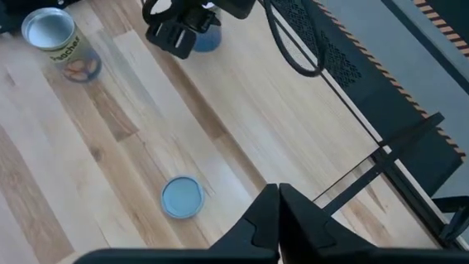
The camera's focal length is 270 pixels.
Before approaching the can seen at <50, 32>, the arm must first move 30.1 cm left and 8.3 cm up.
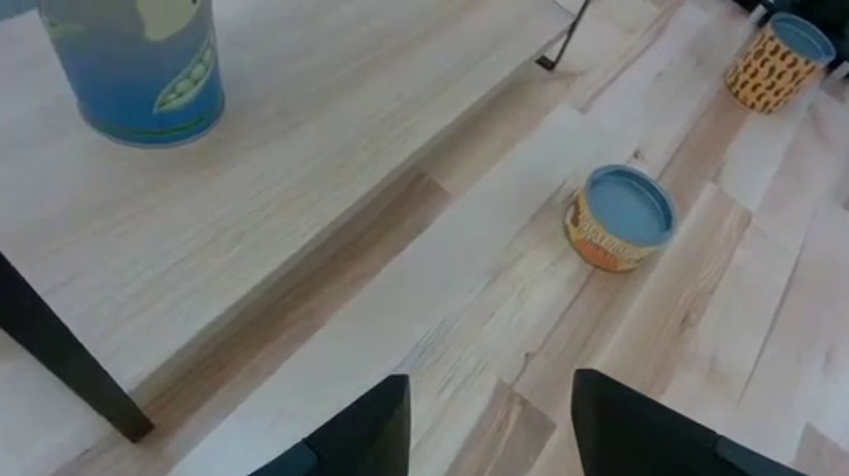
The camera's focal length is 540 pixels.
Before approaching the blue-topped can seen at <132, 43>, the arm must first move 13.2 cm left and 8.0 cm up.
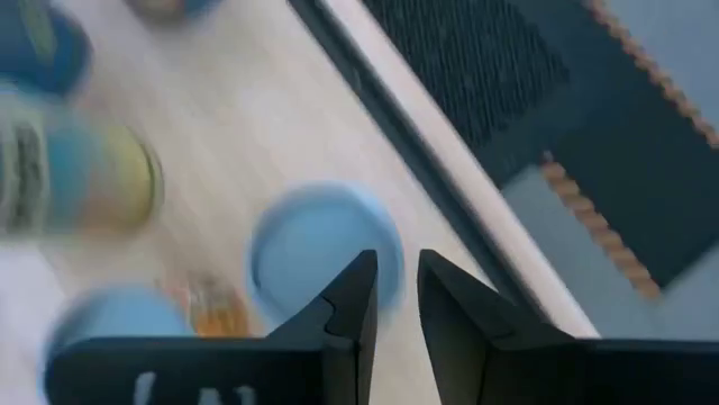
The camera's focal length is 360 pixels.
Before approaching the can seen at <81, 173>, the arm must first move 12.6 cm left and 1.7 cm up.
